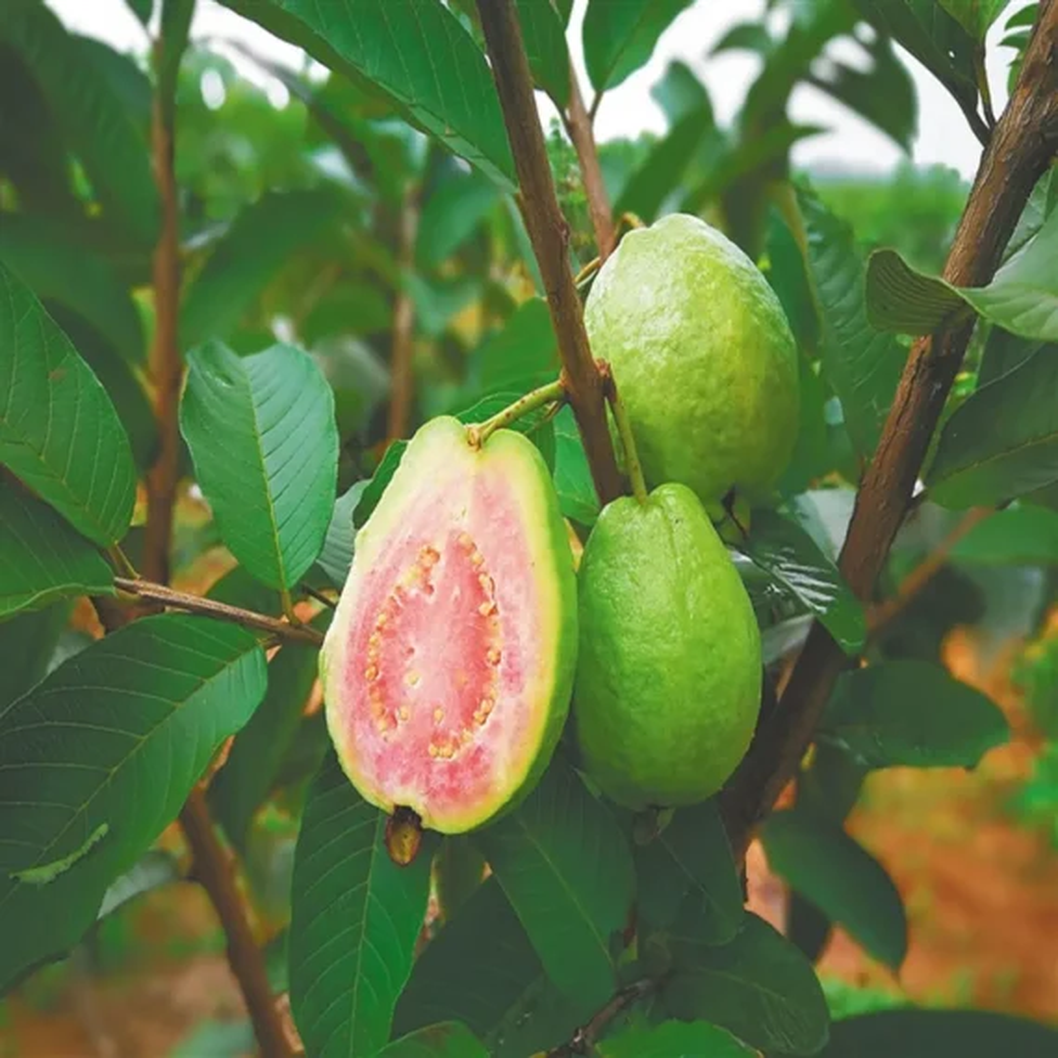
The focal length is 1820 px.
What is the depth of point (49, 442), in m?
0.501
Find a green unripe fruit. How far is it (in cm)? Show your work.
Pixel: (663, 652)
Opposite edges: (659, 489), (667, 804)
Apparent size = √((667 − 659)² + (804 − 489)²) = 315 px
True size ≈ 8.0 cm
Depth = focal length × true size / apparent size = 1820 × 8.0 / 315 = 46.2 cm
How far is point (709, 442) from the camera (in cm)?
48.3
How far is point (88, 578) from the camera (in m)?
0.502
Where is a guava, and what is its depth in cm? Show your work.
Pixel: (453, 632)
Opposite edges: (431, 828), (490, 435)
Apparent size = √((490 − 431)² + (828 − 435)²) = 397 px
True size ≈ 9.8 cm
Depth = focal length × true size / apparent size = 1820 × 9.8 / 397 = 44.9 cm
